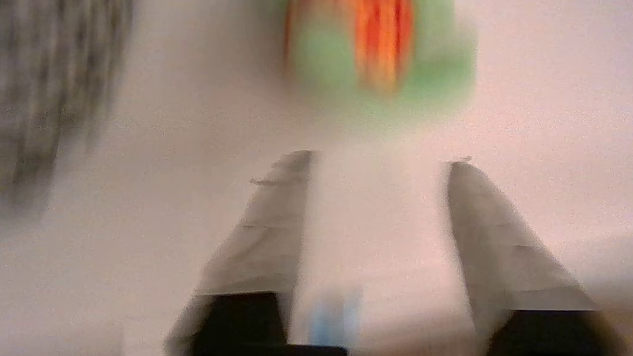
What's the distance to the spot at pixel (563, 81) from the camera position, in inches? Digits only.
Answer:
11.4
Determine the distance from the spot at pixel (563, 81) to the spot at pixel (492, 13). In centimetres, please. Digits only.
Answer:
7.6
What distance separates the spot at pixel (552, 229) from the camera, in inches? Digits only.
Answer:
9.8
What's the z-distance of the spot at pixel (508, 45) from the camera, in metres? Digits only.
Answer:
0.286
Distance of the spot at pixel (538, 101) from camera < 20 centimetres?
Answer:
No.
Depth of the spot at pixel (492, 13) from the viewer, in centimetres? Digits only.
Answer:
29.3
